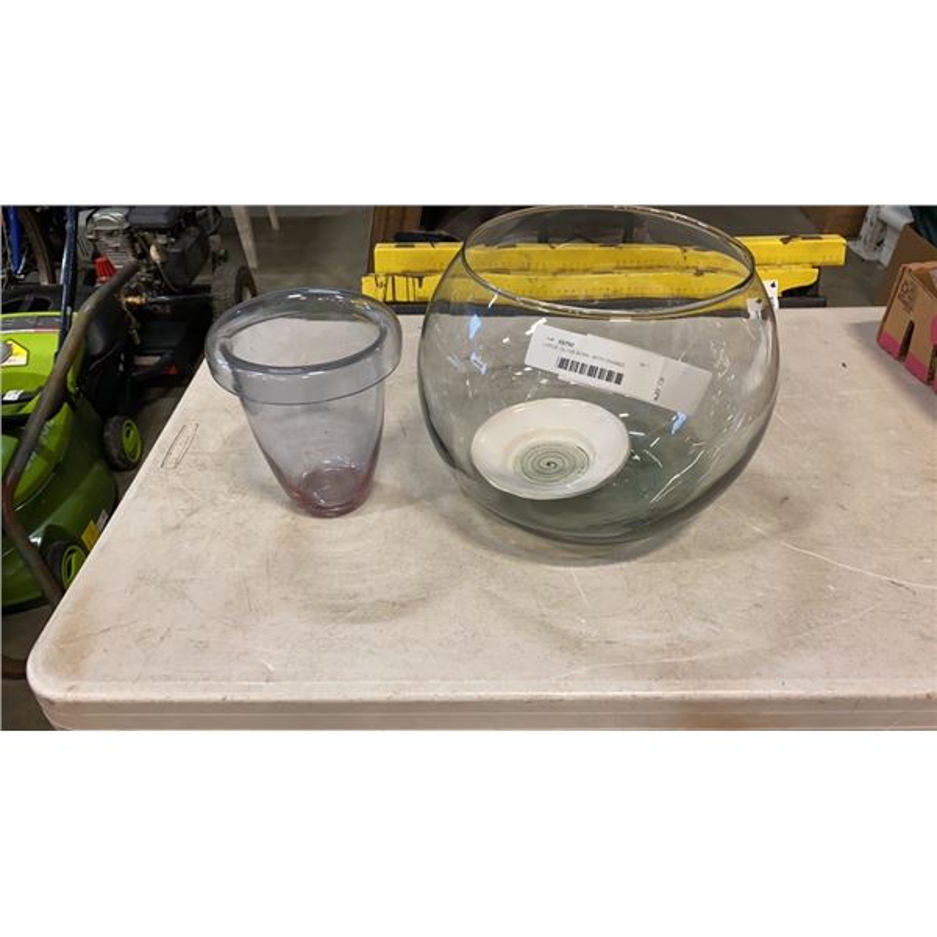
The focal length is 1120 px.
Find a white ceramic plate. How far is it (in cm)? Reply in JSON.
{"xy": [550, 448], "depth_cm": 96.4}
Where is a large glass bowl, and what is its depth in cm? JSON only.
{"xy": [597, 367], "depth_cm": 97.7}
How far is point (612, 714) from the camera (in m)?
0.83
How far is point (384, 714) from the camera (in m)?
0.83
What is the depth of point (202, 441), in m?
1.02
